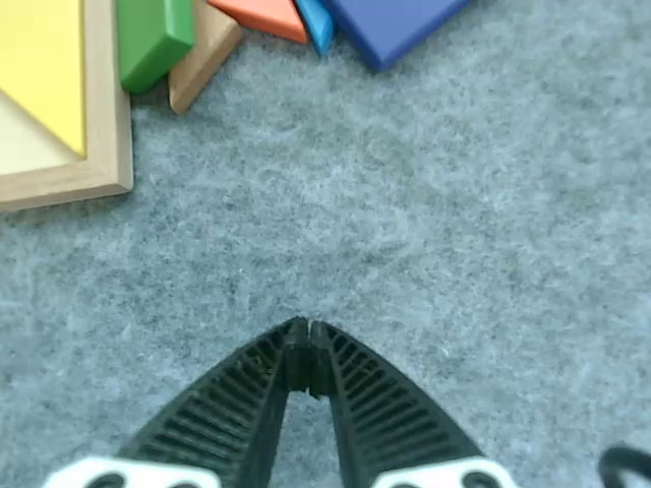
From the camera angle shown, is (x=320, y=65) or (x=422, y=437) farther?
(x=320, y=65)

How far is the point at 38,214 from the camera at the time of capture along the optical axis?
0.508 feet

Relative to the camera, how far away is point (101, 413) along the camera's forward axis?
142 mm

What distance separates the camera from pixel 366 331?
0.453ft

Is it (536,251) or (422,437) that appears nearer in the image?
(422,437)

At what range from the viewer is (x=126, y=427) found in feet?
0.46

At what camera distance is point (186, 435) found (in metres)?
0.09

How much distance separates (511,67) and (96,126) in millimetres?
133

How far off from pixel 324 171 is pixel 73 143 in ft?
0.26

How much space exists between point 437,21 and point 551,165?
2.20 inches

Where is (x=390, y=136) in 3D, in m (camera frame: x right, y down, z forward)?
(0.017, -0.034, 0.146)

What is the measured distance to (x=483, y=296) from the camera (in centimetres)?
13.6

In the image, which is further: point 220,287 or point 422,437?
point 220,287

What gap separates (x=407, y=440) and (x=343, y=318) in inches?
2.28

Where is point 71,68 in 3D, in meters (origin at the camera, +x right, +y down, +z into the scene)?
(-0.087, -0.057, 0.150)

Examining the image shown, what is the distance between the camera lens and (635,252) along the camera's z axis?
133 mm

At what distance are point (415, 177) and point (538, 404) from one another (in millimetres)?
75

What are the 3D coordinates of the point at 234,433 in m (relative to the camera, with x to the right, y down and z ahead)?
(-0.019, 0.035, 0.085)

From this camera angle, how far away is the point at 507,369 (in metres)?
0.13

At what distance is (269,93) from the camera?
0.15m

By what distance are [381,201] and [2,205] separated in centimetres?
12.2
